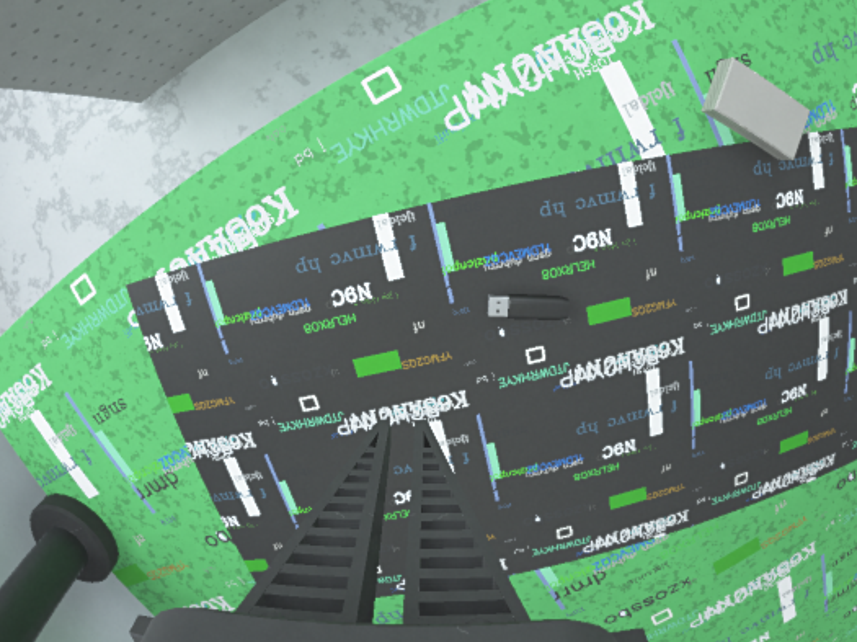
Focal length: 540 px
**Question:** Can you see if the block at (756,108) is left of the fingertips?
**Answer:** Nope.

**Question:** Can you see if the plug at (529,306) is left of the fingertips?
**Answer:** Nope.

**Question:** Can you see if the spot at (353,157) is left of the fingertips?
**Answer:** Yep.

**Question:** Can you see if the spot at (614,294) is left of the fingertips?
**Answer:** Nope.

